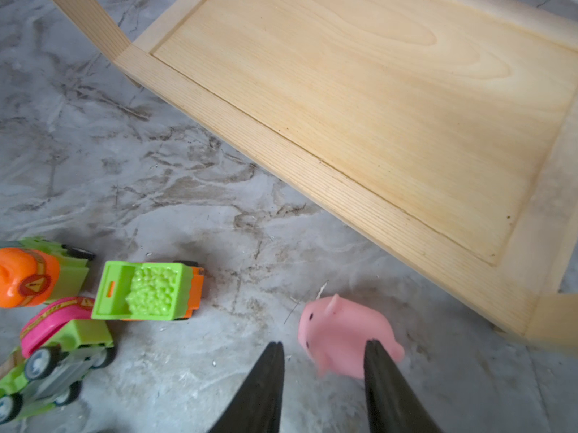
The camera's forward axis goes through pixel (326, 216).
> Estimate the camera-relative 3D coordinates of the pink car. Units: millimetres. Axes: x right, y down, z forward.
(-131, 45, 124)
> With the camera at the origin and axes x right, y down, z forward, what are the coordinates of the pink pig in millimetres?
(6, 46, 111)
